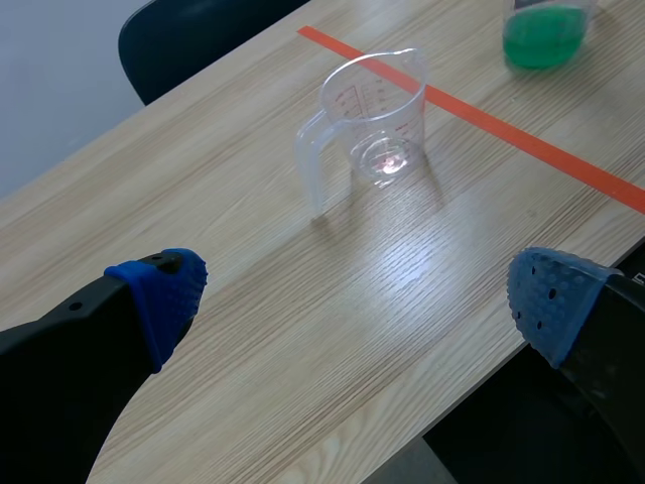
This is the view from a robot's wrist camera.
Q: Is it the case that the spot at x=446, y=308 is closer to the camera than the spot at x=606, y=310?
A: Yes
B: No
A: B: No
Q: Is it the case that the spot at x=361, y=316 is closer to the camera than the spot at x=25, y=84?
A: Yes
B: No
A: A: Yes
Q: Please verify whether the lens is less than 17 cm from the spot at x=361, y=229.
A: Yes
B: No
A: B: No
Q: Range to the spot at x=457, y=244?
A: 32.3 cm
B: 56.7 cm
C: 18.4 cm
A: A: 32.3 cm
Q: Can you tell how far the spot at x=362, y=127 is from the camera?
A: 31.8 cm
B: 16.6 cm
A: A: 31.8 cm
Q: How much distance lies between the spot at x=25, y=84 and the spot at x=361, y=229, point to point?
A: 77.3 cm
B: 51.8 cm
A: A: 77.3 cm
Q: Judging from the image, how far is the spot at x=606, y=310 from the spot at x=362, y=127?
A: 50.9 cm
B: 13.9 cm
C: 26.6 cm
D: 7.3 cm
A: C: 26.6 cm
